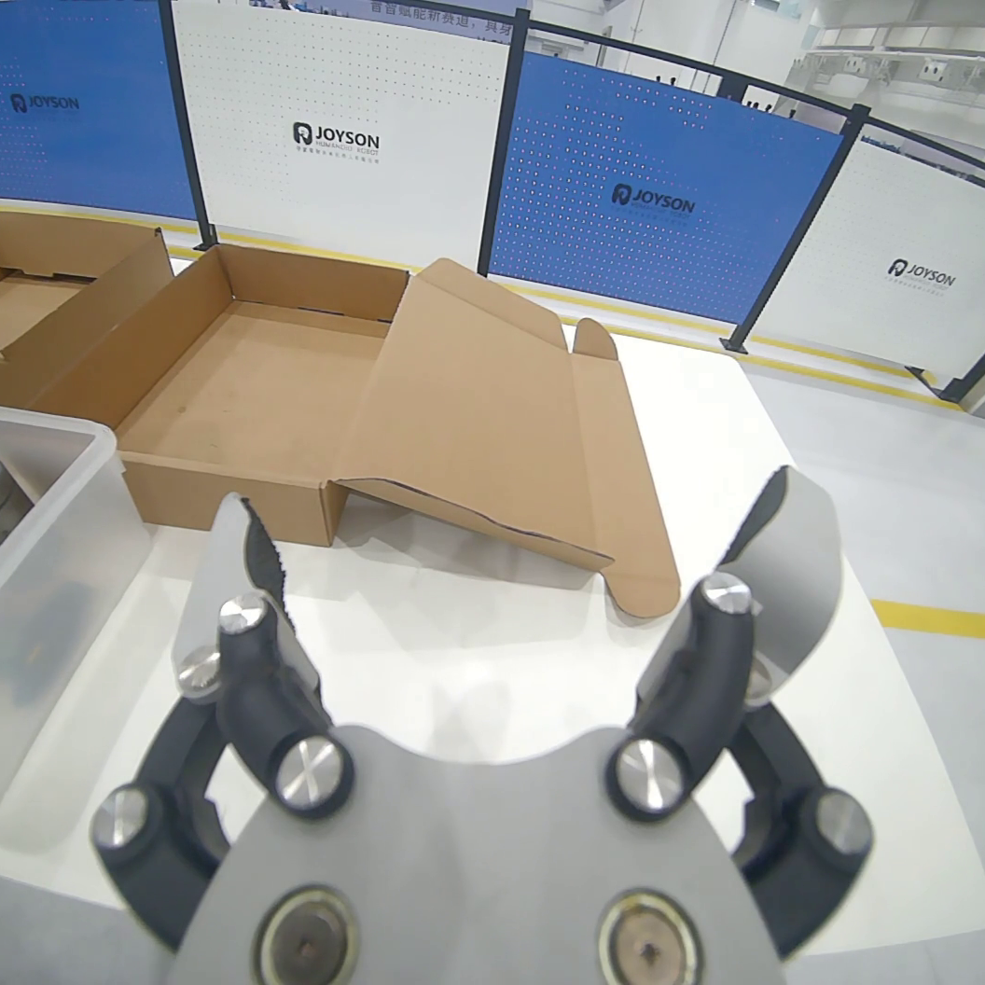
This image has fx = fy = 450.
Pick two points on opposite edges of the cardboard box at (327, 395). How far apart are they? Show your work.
True span ≈ 47.7 cm
Endpoints: (90, 350), (644, 457)
Apparent span = √((644 − 90)² + (457 − 350)²) = 564 px
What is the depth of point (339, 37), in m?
1.713
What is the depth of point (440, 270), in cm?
49.8
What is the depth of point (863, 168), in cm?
180.2
